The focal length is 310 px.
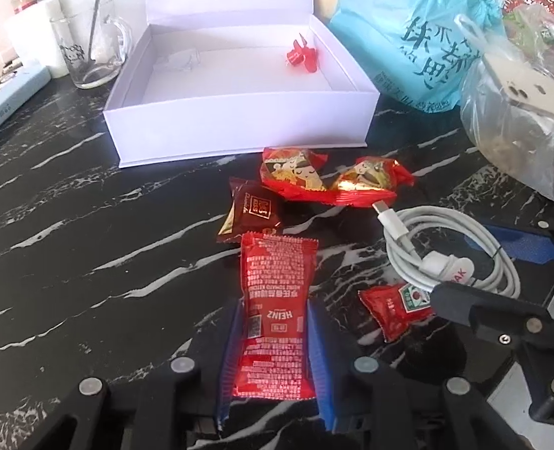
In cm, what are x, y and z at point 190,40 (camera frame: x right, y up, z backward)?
(-11.6, 24.9, -35.1)

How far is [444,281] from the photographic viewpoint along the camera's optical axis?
0.120m

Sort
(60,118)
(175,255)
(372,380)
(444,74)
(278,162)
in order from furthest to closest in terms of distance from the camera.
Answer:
(60,118), (444,74), (278,162), (175,255), (372,380)

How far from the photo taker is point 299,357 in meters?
0.110

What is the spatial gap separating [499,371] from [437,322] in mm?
69

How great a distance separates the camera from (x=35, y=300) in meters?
0.169

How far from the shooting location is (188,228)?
21.3 centimetres

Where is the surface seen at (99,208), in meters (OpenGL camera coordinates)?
(-0.143, 0.013, -0.218)

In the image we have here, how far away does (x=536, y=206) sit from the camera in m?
0.253

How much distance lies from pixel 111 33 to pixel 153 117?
19.6 cm

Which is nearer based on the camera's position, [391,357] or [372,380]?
[372,380]

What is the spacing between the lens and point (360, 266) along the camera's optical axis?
0.204 meters

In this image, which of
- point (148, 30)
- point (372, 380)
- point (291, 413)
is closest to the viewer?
point (372, 380)

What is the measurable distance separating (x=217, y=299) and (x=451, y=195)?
220mm

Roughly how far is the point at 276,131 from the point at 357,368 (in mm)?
207

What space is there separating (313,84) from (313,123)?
113 mm

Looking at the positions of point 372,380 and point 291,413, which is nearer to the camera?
point 372,380

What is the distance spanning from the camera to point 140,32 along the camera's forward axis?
344 mm

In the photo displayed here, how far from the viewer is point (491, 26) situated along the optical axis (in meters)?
0.253

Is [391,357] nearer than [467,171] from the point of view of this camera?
Yes

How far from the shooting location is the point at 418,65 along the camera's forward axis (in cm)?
26.5

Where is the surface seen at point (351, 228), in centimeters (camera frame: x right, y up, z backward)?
(5.5, -0.2, -22.2)

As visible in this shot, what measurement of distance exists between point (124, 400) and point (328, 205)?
0.196 meters
